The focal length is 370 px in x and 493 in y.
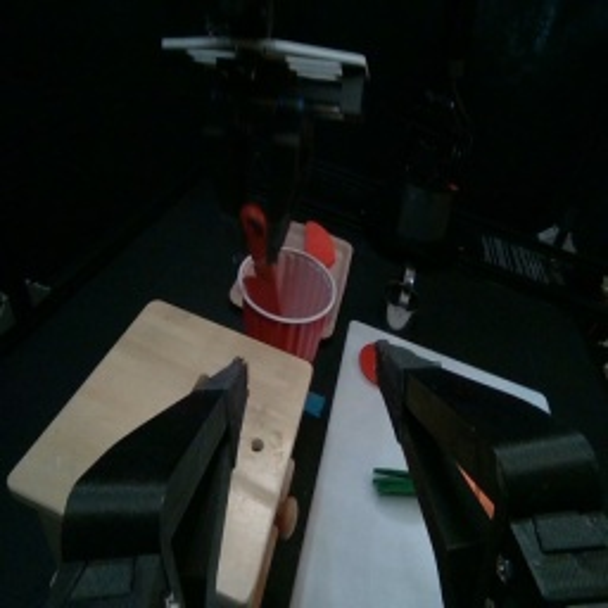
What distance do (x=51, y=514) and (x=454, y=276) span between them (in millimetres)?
668

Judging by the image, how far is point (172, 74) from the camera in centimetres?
61.1

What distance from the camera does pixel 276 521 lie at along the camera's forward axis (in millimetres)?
272

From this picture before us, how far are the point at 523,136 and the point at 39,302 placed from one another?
95.5 centimetres

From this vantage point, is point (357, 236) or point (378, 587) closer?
point (378, 587)

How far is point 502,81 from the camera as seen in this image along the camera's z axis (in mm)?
797

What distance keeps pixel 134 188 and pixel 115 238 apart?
7.7 cm

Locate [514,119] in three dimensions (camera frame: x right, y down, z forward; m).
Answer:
(0.487, -0.315, 0.821)

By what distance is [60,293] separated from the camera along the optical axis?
1.514ft

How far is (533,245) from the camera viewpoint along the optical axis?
0.857 m

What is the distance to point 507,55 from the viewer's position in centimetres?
77.6

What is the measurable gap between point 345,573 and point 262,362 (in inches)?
6.38

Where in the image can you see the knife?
(255, 231)

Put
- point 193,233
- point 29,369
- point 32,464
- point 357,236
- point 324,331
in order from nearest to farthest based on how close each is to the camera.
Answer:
point 32,464
point 29,369
point 324,331
point 193,233
point 357,236

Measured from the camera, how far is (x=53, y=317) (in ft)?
1.472

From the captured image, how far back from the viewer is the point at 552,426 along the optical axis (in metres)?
0.078

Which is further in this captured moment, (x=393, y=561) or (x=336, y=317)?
(x=336, y=317)

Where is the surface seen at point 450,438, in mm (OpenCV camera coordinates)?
(38, 24, 91)

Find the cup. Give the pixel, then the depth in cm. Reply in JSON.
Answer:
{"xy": [290, 305], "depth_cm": 44.2}
